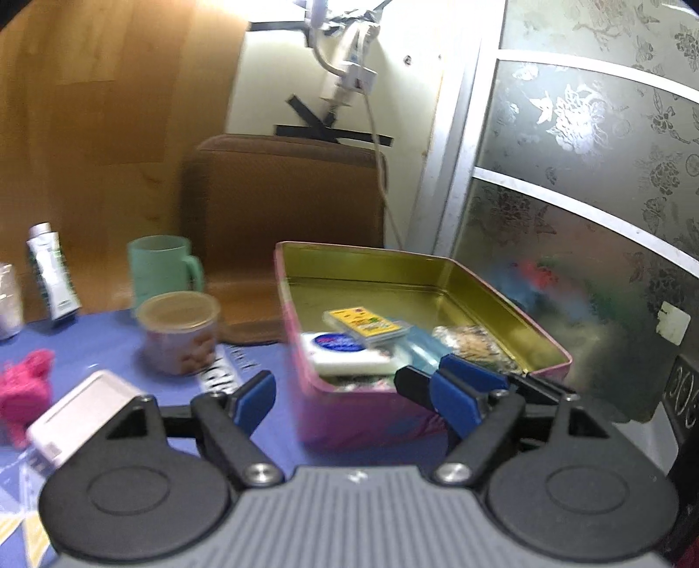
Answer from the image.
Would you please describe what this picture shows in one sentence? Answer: A robot gripper is in front of a table with a blue patterned covering, which holds a rectangular bin of small items, a mug, a lidded container and a few other objects, with a chair behind it.
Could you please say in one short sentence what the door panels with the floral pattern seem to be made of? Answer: They seem to be made of frosted glass.
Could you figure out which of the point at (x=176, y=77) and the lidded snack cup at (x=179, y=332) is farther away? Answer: point at (x=176, y=77)
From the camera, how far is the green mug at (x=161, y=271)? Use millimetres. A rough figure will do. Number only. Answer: 327
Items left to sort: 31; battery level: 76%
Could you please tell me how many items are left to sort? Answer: 31 items
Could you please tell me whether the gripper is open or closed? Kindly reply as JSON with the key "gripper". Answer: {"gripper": "open"}
